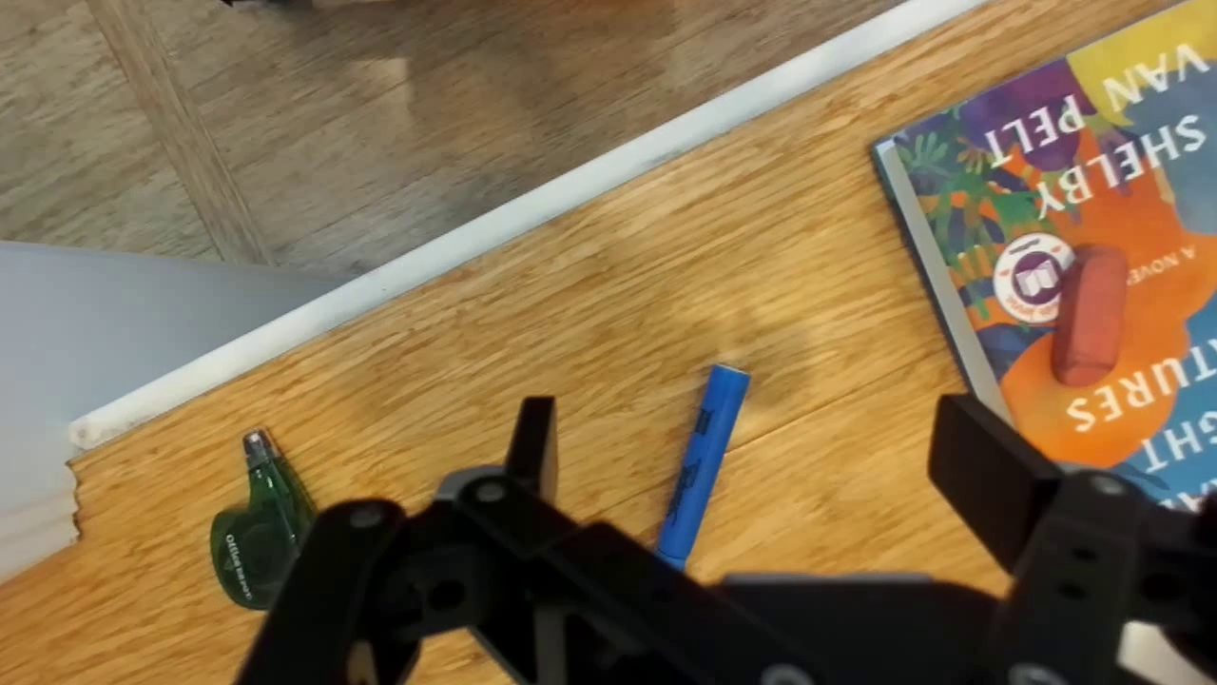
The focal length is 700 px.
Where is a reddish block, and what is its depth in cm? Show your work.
Pixel: (1091, 317)
Edge pixels: (1080, 385), (1102, 245)
Size in the image = sqrt((1102 - 1080)**2 + (385 - 245)**2) = 142 px
Physical size ~ 5.8 cm
Depth = focal length * physical size / size in the image = 700 * 5.8 / 142 = 28.6 cm
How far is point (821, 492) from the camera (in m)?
0.34
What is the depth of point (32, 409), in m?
0.34
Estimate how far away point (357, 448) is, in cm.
33.9
